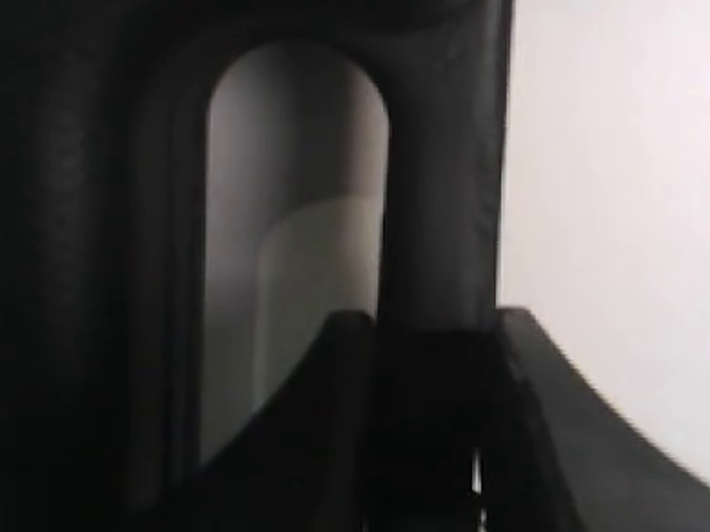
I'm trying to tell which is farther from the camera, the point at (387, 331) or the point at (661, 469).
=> the point at (387, 331)
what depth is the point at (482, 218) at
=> 4.1 in
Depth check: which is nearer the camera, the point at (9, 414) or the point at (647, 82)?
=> the point at (9, 414)
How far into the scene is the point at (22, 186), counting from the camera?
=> 3.5 in
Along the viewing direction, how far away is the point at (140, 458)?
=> 4.0 in
